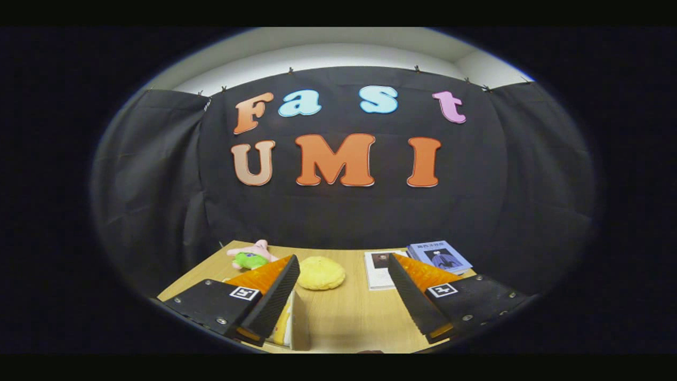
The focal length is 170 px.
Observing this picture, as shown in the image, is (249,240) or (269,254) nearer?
(269,254)

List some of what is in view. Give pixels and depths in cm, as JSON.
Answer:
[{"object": "bench", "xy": [343, 318], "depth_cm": 37.7}, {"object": "pale upright panel", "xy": [300, 325], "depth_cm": 33.5}]

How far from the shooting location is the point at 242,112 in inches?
35.36

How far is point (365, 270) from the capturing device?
0.659 meters

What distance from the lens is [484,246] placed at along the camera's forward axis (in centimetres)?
83.0

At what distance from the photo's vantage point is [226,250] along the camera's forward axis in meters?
0.769

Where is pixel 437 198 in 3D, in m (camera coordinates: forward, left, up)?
(0.855, -0.545, -0.044)

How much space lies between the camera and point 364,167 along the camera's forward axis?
2.863 feet

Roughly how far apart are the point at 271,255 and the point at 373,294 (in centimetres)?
49.7

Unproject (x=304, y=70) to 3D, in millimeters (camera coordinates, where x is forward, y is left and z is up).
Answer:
(818, 219, 858)

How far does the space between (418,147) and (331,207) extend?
589 millimetres

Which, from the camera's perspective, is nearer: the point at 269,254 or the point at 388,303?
the point at 388,303

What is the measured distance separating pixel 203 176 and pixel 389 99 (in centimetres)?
134.0

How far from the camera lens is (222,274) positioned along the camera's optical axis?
0.540m

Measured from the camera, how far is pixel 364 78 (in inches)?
31.36

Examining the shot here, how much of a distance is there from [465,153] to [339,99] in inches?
31.16

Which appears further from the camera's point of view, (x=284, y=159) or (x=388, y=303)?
(x=284, y=159)

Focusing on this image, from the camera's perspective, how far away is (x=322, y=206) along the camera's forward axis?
0.928m
